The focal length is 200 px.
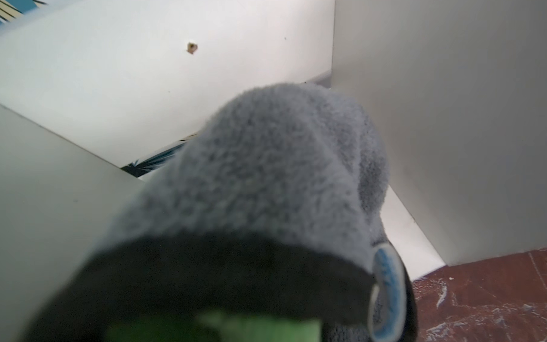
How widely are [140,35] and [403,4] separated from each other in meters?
0.118

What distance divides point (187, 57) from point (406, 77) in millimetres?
113

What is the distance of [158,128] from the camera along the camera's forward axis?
0.139 m

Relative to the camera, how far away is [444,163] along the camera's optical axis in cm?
9.0

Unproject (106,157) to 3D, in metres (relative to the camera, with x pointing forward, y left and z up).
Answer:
(0.141, 0.116, 0.009)

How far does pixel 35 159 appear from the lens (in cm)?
10.3

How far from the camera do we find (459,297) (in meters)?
0.291

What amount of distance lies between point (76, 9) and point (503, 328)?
50.6 centimetres

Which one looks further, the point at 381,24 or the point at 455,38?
the point at 381,24

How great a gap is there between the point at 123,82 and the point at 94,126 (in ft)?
0.116

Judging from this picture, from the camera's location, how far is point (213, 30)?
0.109 metres

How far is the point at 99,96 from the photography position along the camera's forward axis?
4.37 inches

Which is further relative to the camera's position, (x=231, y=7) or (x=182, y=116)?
(x=182, y=116)

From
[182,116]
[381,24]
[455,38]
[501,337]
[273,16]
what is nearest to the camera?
[455,38]

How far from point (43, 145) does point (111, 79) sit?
5.0 centimetres

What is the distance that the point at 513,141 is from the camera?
0.202 feet

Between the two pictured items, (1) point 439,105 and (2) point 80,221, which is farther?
(2) point 80,221

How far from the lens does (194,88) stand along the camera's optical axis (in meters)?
0.128

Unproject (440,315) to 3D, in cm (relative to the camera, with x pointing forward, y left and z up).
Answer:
(28.7, -23.9, -19.5)

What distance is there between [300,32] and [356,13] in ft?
0.111

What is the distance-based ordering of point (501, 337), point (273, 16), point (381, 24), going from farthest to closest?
point (501, 337)
point (273, 16)
point (381, 24)

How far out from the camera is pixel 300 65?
0.146 meters

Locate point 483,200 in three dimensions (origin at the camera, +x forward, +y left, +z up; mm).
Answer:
(79, -83, -11)
